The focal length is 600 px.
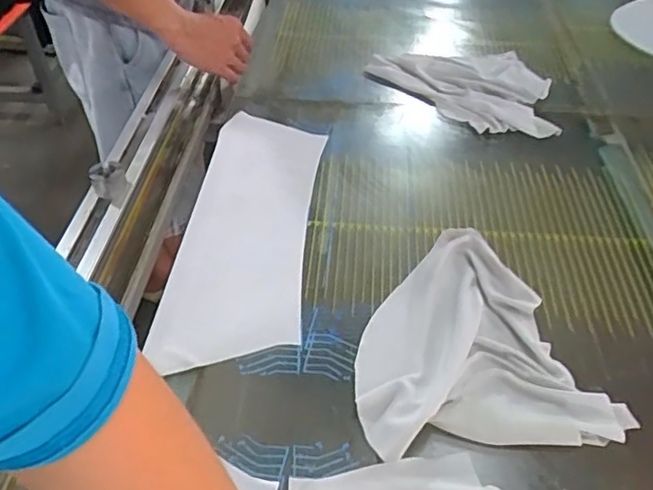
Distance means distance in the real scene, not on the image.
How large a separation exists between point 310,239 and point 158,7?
399mm

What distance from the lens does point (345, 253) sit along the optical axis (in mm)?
702

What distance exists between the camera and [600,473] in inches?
19.95

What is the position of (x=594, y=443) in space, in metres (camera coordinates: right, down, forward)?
(0.234, 0.173, 0.524)

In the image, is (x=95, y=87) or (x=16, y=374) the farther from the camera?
(x=95, y=87)

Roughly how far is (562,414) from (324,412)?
0.696ft

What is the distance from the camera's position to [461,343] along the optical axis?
0.596 m

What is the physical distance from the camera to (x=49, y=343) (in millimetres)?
238

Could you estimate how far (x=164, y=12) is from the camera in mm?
844

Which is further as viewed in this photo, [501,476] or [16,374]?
[501,476]

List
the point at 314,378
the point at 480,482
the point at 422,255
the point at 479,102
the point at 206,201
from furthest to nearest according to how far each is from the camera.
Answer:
the point at 479,102 → the point at 206,201 → the point at 422,255 → the point at 314,378 → the point at 480,482

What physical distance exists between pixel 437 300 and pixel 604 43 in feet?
2.862

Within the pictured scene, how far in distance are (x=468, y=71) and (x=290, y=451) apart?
2.345ft

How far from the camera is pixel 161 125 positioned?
2.851 ft

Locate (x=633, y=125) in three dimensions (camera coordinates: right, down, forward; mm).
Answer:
(475, -184, 930)

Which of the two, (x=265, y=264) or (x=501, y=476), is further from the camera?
(x=265, y=264)

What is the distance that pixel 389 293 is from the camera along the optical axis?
2.134 ft

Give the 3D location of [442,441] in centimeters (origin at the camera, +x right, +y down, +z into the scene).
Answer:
(10.1, 17.1, 52.3)

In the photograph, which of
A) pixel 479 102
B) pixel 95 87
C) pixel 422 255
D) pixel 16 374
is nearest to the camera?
pixel 16 374

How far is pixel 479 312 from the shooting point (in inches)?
24.73

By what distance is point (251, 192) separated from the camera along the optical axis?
79.7cm

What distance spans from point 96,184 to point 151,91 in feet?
0.910

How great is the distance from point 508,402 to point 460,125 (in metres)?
0.485
